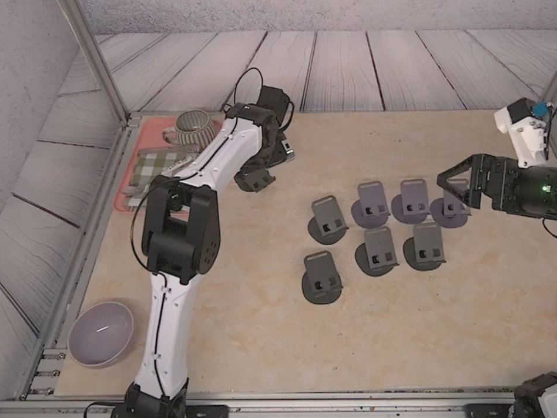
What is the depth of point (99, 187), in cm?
113.8
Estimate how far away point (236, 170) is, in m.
0.695
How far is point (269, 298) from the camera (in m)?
0.900
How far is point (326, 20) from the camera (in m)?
1.066
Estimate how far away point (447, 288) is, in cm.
91.0
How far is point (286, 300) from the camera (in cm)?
89.8
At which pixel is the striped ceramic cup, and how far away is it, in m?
(190, 127), 1.180 m
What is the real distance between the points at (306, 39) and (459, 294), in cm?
67.6
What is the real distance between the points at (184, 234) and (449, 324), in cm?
56.5
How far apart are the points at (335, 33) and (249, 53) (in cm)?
22.7
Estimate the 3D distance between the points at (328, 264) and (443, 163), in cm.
43.3
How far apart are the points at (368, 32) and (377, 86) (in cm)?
17.1
